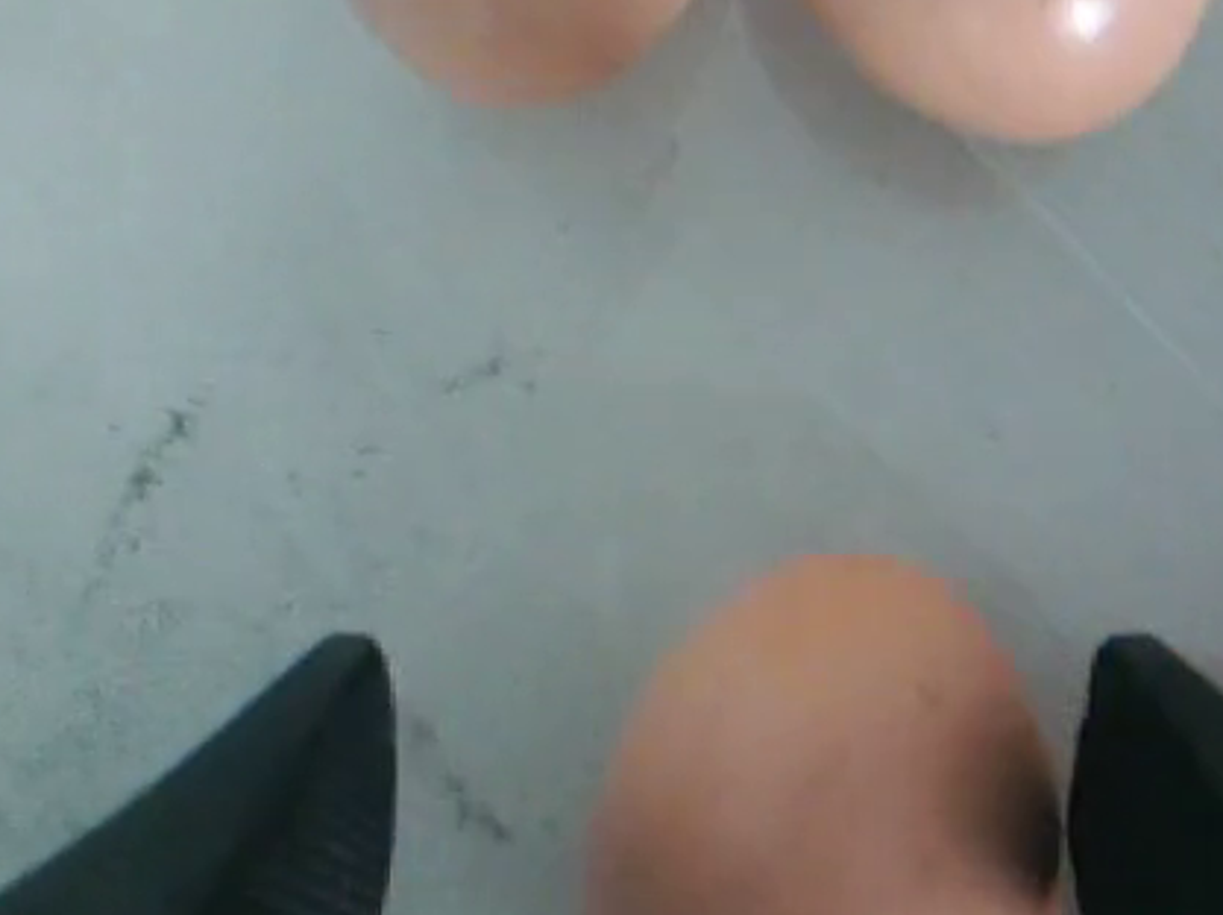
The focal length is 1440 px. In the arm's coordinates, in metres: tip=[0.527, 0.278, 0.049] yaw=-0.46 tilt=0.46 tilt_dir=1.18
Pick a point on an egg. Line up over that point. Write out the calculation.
Egg: at (831, 828)
Where the gripper would land: (745, 733)
Offset right in the picture ≈ 0.007 m
Offset up in the picture ≈ -0.004 m
Picture right, in the arm's axes = (cos(yaw), sin(yaw)) = (cos(-0.46), sin(-0.46)) = (0.896, -0.444)
Picture up, in the arm's axes = (-sin(yaw), cos(yaw)) = (0.444, 0.896)
Move = offset right * picture right + offset up * picture up = 0.007 * (0.896, -0.444) + (-0.004) * (0.444, 0.896) = (0.004, -0.007) m
Target = tip + move = (0.527, 0.278) + (0.004, -0.007) = (0.531, 0.271) m
Length of the move = sqrt(0.004^2 + (-0.007)^2) = 0.008 m
Lined up before moving (within 0.02 m)? 0.008 < 0.02, so yes
